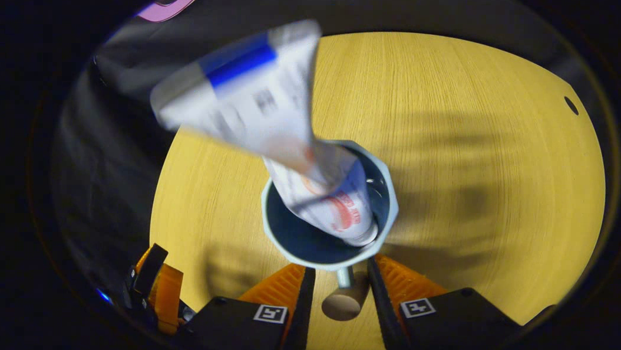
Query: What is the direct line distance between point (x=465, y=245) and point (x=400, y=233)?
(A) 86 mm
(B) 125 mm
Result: A
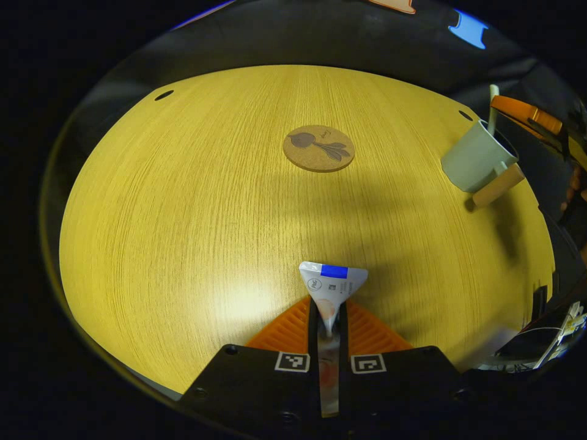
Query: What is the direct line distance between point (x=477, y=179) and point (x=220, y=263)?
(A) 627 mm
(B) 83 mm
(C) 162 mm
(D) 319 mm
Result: D
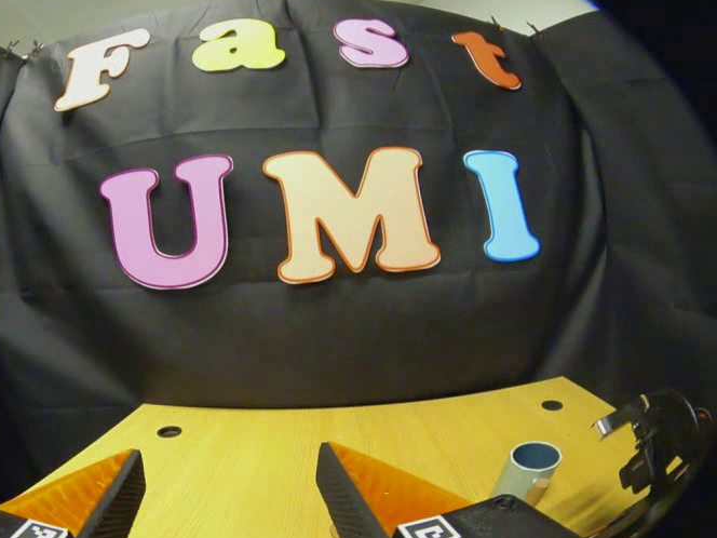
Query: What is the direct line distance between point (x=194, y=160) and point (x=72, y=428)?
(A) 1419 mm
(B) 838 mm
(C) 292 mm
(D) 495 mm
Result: B
